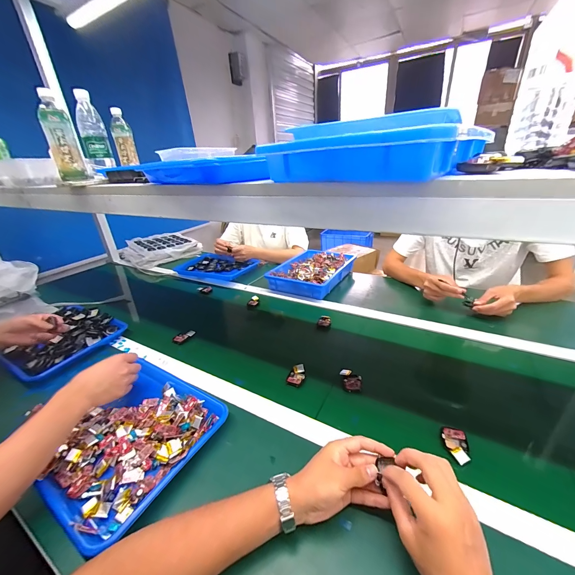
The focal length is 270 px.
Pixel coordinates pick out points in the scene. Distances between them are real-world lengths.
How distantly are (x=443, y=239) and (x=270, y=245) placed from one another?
738mm

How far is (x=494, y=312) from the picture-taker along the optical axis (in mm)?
721

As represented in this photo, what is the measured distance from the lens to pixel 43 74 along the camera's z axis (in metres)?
0.942

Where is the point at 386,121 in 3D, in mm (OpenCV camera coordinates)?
(93, -156, 250)

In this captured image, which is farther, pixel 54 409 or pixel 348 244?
pixel 348 244

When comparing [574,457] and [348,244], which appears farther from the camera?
[348,244]

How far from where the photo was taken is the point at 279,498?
1.081ft

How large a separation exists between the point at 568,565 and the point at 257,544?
0.356m

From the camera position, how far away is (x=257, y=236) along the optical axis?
4.345ft

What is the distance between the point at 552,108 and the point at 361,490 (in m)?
0.595

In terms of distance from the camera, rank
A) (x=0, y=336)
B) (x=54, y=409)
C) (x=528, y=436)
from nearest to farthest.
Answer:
(x=54, y=409)
(x=0, y=336)
(x=528, y=436)

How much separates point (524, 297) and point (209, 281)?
103.4 cm

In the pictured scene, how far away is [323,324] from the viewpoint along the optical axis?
0.758m

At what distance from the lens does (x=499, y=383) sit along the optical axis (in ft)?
2.905

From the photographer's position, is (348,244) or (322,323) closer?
(322,323)

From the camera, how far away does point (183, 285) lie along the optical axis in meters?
1.410

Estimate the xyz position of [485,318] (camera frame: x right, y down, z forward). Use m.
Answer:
(0.586, 0.092, 0.784)

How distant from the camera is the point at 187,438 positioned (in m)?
0.460

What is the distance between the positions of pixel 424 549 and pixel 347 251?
238.5cm

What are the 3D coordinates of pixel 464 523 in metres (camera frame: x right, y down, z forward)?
(0.175, 0.234, 0.264)

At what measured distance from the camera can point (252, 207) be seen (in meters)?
0.361

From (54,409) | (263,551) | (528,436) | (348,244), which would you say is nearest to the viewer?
(263,551)

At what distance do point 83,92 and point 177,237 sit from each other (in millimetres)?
849
